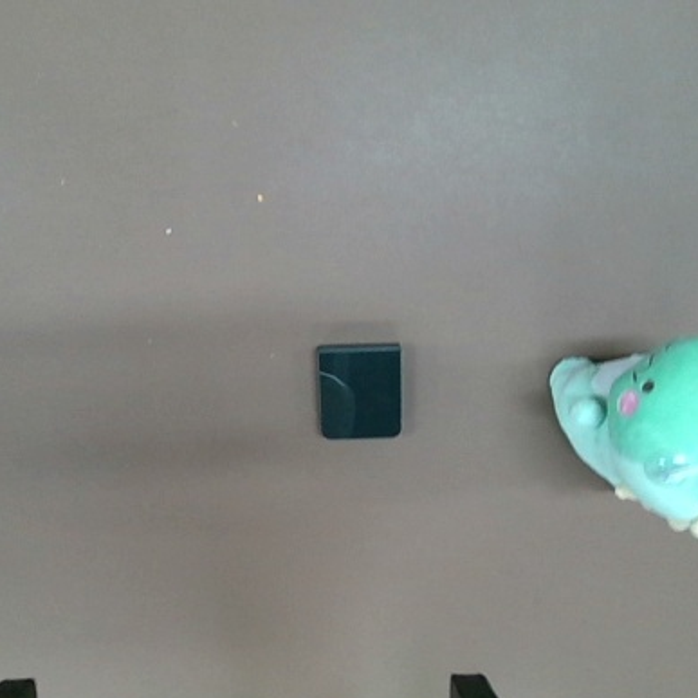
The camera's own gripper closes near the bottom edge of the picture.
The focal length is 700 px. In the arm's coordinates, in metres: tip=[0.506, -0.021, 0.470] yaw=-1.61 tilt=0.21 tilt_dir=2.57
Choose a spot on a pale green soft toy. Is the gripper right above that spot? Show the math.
Pale green soft toy: at (677, 422)
Spot straight below the gripper: (330, 348)
Offset right in the picture ≈ 0.227 m
Offset up in the picture ≈ -0.020 m
Picture right, in the arm's axes = (cos(yaw), sin(yaw)) = (cos(-1.61), sin(-1.61)) = (-0.039, -0.999)
Picture up, in the arm's axes = (-sin(yaw), cos(yaw)) = (0.999, -0.039)
Move = offset right * picture right + offset up * picture up = 0.227 * (-0.039, -0.999) + (-0.020) * (0.999, -0.039) = (-0.029, -0.226) m
New position = tip + move = (0.506, -0.021) + (-0.029, -0.226) = (0.477, -0.247) m
Distance to move = sqrt((-0.029)^2 + (-0.226)^2) = 0.228 m
Lined up (within 0.02 m)? 0.228 >= 0.02, so no
